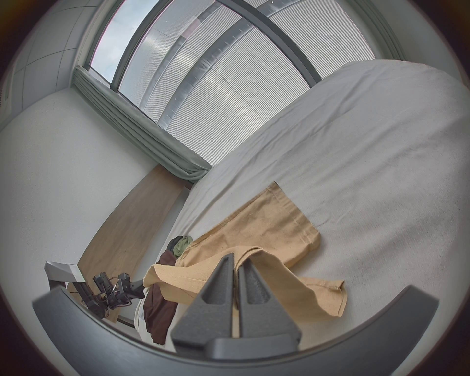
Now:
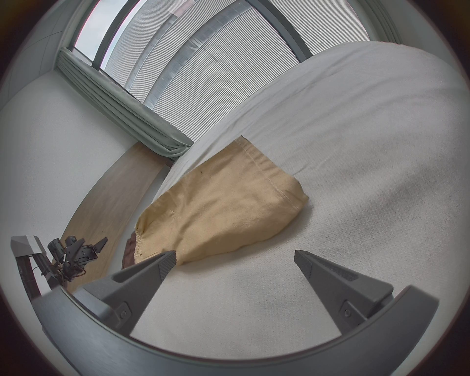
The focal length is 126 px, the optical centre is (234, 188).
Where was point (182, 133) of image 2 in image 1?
[200, 156]
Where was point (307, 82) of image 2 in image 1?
[323, 120]
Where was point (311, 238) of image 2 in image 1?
[330, 274]
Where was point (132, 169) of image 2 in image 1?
[153, 191]
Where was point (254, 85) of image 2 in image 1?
[268, 110]
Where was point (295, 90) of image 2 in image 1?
[313, 129]
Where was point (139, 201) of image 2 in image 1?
[161, 222]
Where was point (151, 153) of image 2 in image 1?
[171, 176]
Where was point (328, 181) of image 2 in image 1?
[343, 234]
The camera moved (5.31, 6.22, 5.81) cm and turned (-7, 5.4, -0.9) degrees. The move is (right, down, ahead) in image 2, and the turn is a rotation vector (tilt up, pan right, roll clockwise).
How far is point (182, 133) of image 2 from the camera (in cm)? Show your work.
In image 1: (200, 156)
Lens distortion: too large to triangulate
Estimated depth ≈ 116.6 cm
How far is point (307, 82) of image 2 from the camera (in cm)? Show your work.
In image 1: (323, 120)
Lens distortion: too large to triangulate
Estimated depth ≈ 30.4 cm
